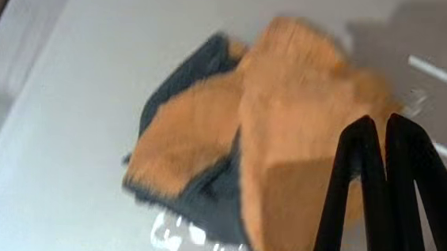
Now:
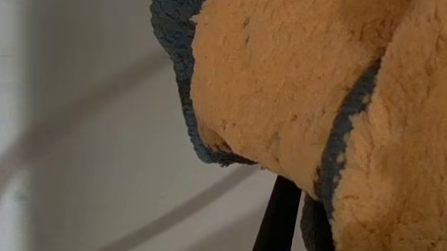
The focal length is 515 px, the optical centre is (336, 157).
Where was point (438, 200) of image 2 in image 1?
moved
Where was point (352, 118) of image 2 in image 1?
moved
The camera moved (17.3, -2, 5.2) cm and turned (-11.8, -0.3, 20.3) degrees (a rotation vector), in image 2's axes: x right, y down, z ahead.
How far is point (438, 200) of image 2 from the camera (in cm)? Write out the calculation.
Same point in image 1: it moved, so can't triangulate
Depth by eye ≈ 8.0 cm
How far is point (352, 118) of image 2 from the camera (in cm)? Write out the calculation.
Same point in image 1: it moved, so can't triangulate
Depth by eye ≈ 7.8 cm
